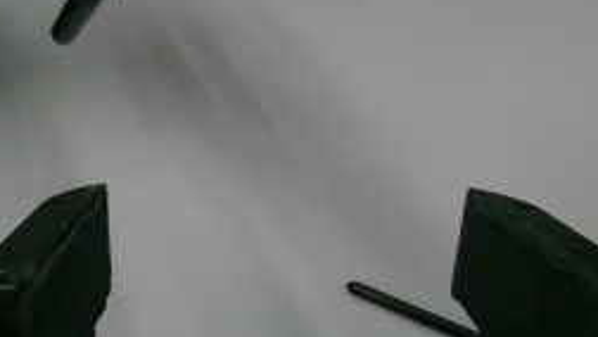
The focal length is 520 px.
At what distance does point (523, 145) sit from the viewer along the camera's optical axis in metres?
0.280

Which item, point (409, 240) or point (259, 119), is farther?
point (259, 119)

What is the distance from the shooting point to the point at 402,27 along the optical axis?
347 millimetres

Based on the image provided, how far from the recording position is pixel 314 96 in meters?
0.307

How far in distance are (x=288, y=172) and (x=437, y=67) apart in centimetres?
11.9

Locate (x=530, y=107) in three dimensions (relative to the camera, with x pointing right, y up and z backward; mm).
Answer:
(124, 33, -298)

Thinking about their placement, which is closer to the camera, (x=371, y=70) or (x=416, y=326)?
(x=416, y=326)

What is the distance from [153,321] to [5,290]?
0.547 feet

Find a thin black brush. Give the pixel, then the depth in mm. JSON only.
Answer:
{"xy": [411, 312], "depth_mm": 218}

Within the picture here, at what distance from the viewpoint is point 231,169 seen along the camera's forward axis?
27.1cm

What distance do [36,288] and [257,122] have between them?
9.18 inches

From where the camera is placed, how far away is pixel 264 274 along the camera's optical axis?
0.232 m

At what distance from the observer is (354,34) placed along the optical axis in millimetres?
343

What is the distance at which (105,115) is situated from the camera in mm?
298

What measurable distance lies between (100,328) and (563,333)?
189 millimetres

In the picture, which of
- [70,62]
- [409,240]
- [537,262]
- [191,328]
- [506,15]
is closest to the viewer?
[537,262]

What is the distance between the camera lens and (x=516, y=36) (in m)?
0.338

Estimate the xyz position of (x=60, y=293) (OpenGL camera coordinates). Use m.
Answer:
(-0.035, -0.018, -0.071)
